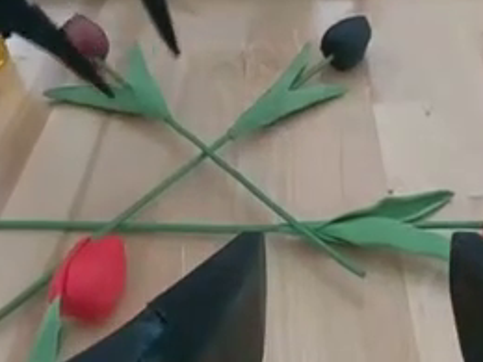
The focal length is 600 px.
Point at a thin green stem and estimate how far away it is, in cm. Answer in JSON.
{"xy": [171, 121], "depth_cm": 41.3}
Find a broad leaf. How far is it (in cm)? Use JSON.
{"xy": [409, 206], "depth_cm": 34.7}
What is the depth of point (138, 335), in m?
0.067
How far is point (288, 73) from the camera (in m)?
0.452
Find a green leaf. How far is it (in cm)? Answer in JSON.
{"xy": [51, 327], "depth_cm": 27.7}
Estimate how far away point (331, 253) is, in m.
0.325
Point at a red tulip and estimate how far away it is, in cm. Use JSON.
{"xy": [91, 271], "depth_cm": 29.2}
